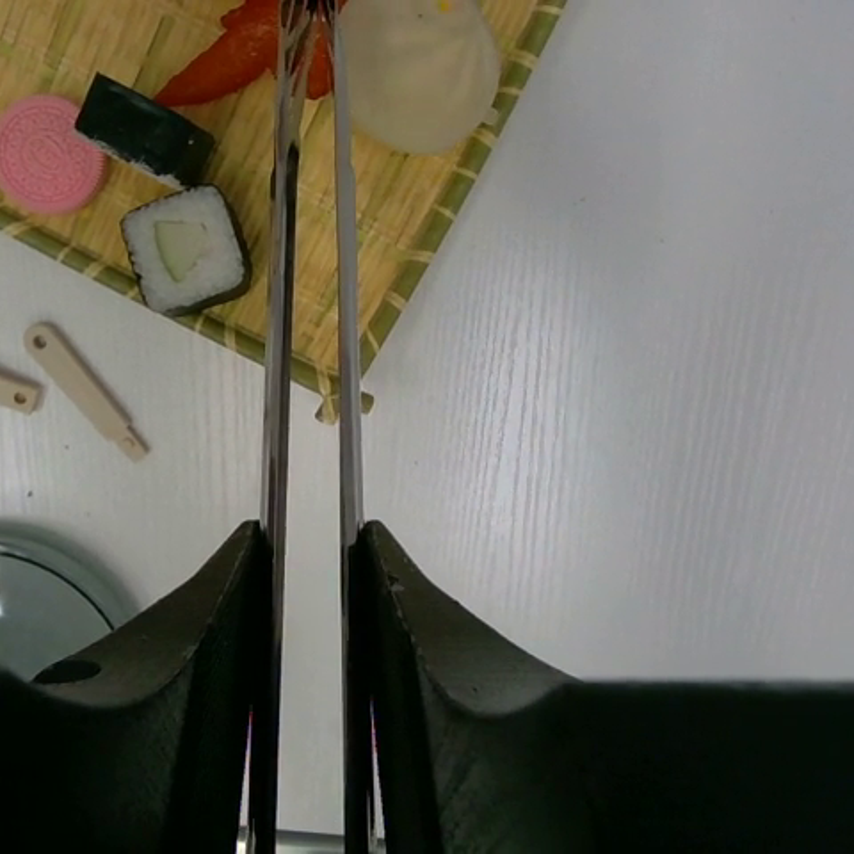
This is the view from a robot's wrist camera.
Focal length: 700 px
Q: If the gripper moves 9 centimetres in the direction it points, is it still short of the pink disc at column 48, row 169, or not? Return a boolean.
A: True
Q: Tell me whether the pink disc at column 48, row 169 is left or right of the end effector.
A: left
